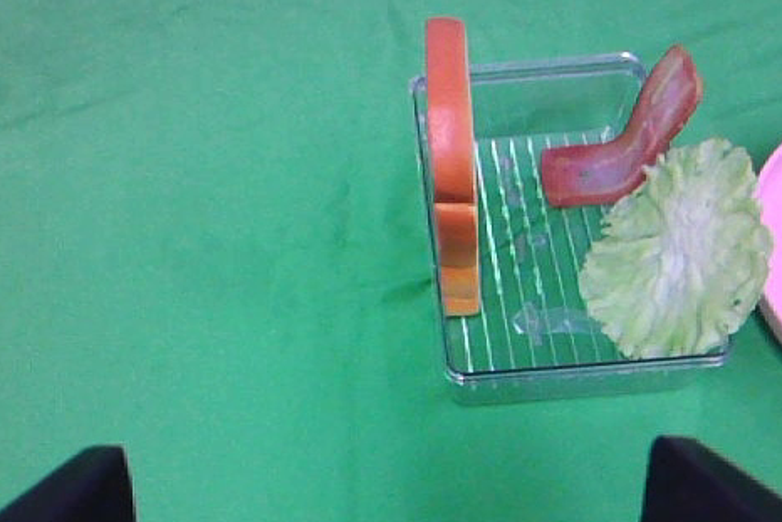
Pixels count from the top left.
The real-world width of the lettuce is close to eleven centimetres.
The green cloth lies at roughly forty-eight centimetres from the camera.
